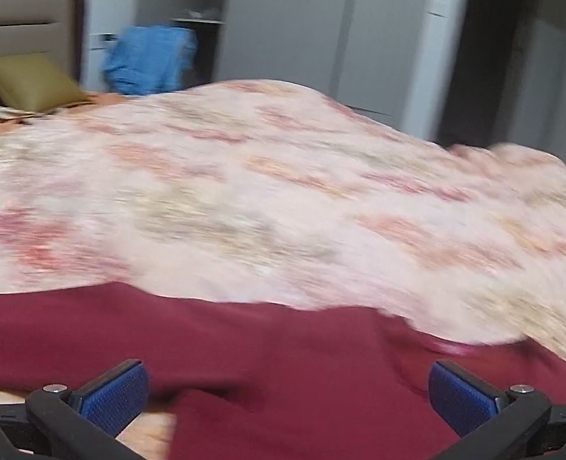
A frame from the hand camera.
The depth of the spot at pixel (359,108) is 2.68 m.
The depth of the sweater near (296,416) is 0.30 m.
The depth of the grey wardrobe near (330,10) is 2.49 m.
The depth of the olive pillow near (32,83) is 1.36 m.
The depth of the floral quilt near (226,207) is 0.64 m.
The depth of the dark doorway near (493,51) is 3.58 m.
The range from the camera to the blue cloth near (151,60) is 2.35 m.
